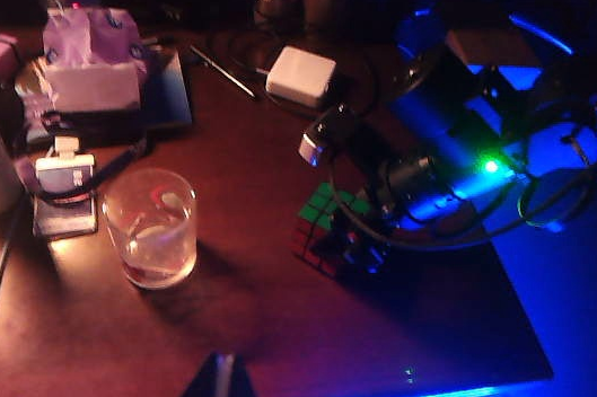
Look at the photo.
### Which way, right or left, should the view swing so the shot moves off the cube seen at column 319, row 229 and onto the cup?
Left.

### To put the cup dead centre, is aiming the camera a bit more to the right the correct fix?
No.

